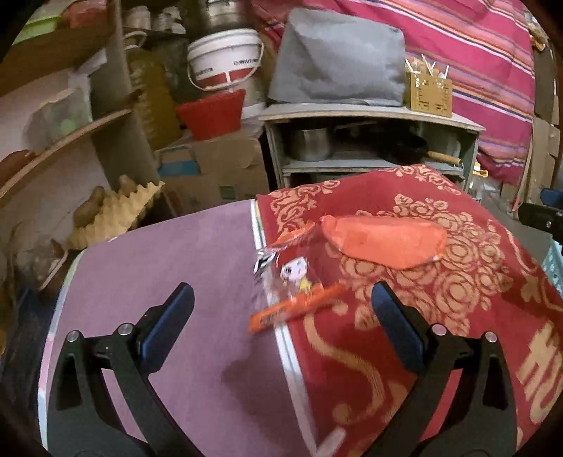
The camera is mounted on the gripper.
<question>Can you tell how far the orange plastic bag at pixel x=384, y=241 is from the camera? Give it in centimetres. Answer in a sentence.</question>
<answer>I'd say 21 centimetres.</answer>
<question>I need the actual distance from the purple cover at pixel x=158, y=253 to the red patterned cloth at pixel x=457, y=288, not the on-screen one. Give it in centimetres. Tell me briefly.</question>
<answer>Approximately 34 centimetres.</answer>
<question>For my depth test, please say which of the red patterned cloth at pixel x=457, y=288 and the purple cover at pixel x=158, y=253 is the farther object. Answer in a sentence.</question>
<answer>It would be the purple cover.</answer>
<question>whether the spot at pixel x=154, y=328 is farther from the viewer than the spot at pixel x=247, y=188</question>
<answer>no</answer>
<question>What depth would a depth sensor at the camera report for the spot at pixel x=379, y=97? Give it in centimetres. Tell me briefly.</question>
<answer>Somewhere near 56 centimetres.</answer>
